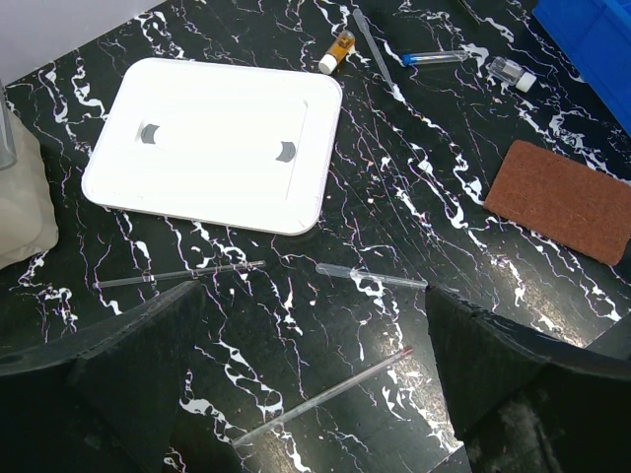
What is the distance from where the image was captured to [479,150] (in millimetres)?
463

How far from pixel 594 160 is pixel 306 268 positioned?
0.36 m

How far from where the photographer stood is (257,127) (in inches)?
19.14

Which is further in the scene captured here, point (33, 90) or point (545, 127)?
point (33, 90)

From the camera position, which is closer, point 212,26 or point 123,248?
point 123,248

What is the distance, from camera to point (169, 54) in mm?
541

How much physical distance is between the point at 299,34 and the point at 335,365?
0.44 meters

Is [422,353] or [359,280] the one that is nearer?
[422,353]

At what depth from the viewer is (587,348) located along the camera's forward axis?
38.6 cm

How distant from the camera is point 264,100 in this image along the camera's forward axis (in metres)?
0.50

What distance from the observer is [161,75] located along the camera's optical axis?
51.3 centimetres

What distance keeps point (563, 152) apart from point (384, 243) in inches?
9.70

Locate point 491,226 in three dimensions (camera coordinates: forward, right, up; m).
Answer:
(0.432, 0.197, 0.016)

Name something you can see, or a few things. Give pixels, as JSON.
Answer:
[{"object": "clear pipette", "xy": [370, 277]}, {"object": "glass stick", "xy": [146, 279]}]

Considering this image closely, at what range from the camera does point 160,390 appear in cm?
10.9

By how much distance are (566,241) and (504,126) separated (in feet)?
0.52

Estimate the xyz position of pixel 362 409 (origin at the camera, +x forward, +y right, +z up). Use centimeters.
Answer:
(38.0, 4.5, -16.8)

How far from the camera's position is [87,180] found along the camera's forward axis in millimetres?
461
